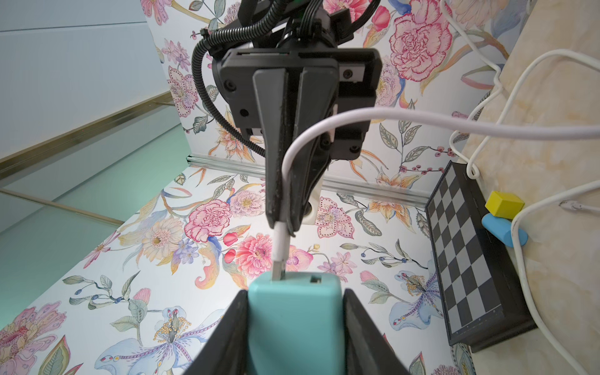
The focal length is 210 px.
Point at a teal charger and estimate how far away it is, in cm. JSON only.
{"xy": [297, 344], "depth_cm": 8.0}
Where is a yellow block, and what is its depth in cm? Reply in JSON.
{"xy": [505, 205], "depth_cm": 32.2}
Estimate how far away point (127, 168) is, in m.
1.115
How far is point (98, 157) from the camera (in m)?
1.213
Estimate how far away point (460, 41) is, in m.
0.471
